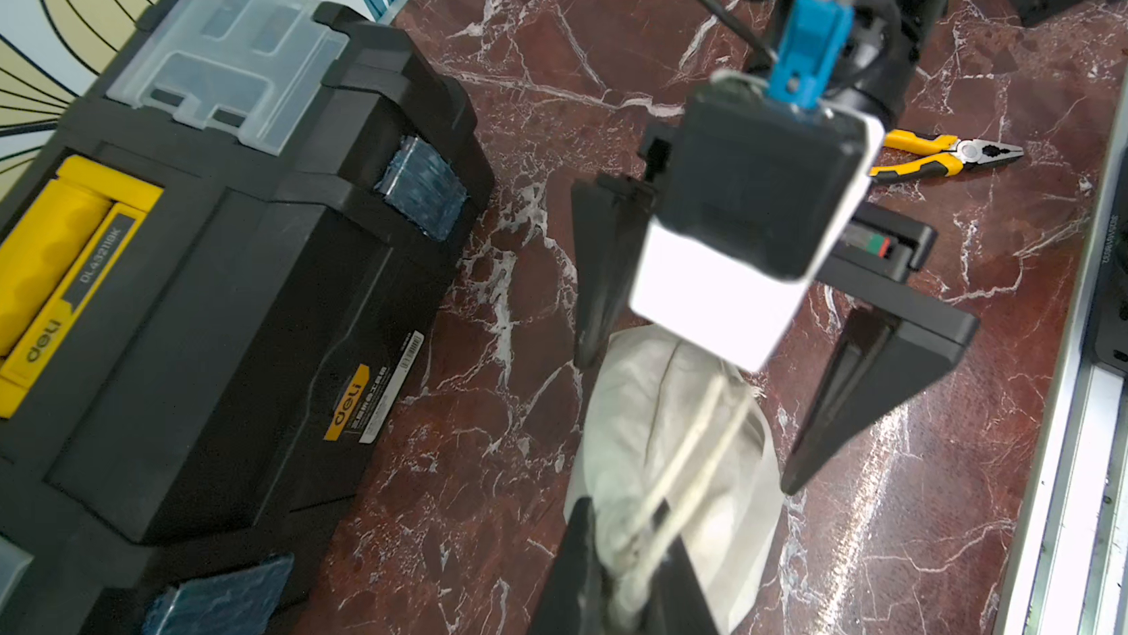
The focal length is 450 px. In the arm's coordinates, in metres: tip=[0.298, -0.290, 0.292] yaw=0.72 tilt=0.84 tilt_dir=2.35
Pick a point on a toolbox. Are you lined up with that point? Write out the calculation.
Toolbox: pixel (216, 254)
Spot straight below the gripper: (619, 513)
Gap right in the picture ≈ -0.216 m
Gap up in the picture ≈ 0.099 m
Picture right, in the arm's axes = (cos(yaw), sin(yaw)) = (cos(0.72), sin(0.72)) = (0.752, 0.659)
Picture up, in the arm's axes = (-sin(yaw), cos(yaw)) = (-0.659, 0.752)
Move = gap right * picture right + gap up * picture up = -0.216 * (0.752, 0.659) + 0.099 * (-0.659, 0.752) = (-0.228, -0.068) m
Goal = tip + move = (0.298, -0.290) + (-0.228, -0.068) = (0.070, -0.358) m
Length of the move = sqrt((-0.228)^2 + (-0.068)^2) = 0.238 m
Lined up (within 0.02 m)? 0.238 >= 0.02, so no
